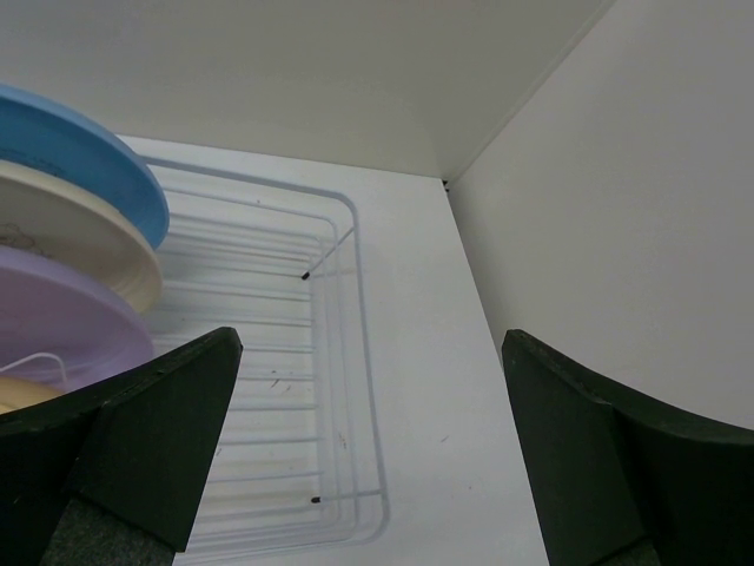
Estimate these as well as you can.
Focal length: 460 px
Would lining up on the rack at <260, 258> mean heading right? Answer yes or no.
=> No.
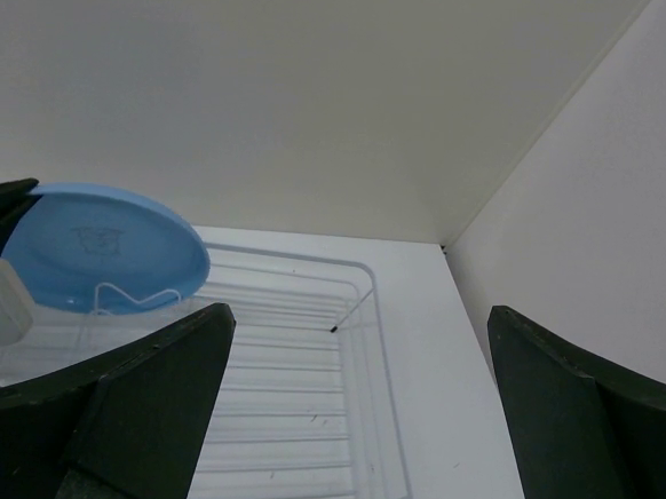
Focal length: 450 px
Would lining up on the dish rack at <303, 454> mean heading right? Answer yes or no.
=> No.
